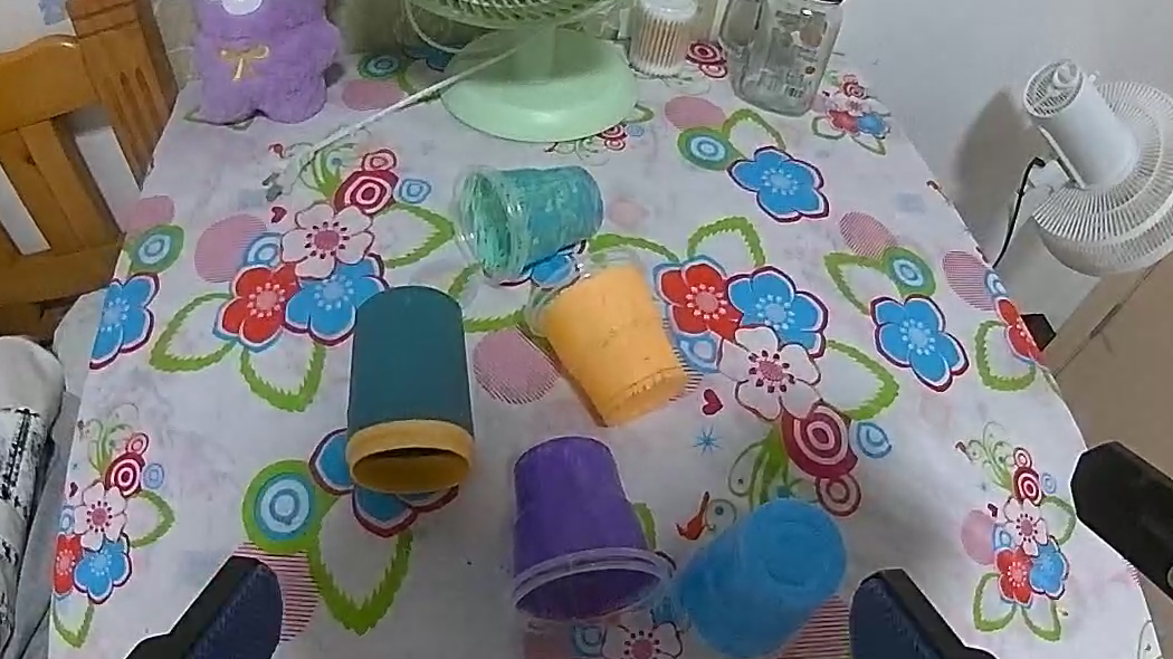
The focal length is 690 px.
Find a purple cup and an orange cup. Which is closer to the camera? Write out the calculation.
Purple cup: pixel (580, 526), depth ≈ 29.8 cm
Orange cup: pixel (617, 342), depth ≈ 36.9 cm
Comparison: 29.8 < 36.9
Answer: purple cup
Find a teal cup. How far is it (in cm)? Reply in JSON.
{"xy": [533, 217], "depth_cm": 41.8}
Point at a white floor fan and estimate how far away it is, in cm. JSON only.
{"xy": [1114, 180], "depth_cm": 62.9}
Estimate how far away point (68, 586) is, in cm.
31.6
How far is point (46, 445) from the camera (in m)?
0.516
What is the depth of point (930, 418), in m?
0.418
